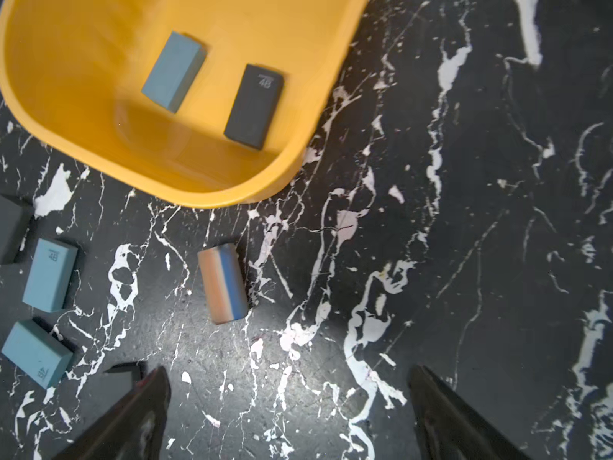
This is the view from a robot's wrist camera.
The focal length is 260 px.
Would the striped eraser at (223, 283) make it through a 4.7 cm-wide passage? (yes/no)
Yes

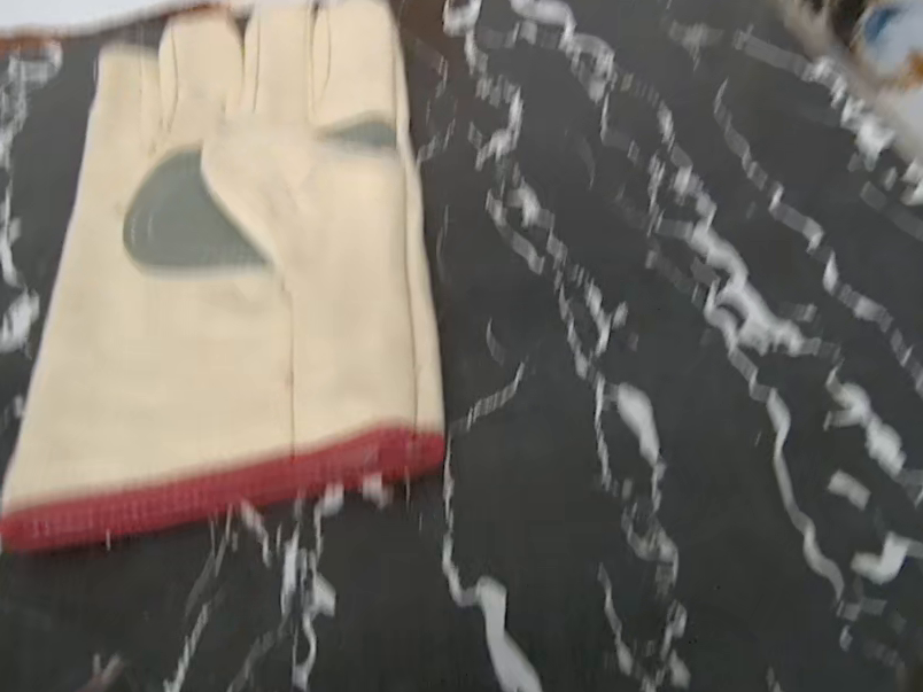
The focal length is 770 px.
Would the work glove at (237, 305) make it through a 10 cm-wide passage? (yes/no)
No

